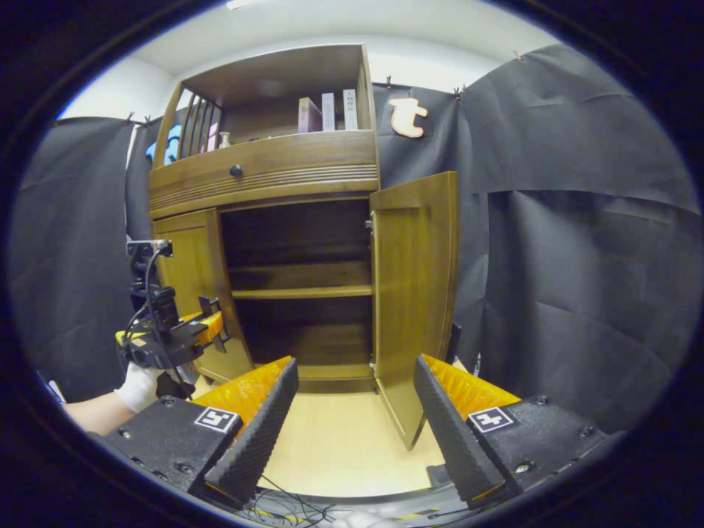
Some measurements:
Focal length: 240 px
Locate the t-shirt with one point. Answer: no t-shirt in view
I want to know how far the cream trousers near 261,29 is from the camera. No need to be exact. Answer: not in frame
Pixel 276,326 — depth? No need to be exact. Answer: 35 inches
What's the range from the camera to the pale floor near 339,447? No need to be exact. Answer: 15 inches
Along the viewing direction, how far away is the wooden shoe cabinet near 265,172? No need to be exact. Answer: 17 inches
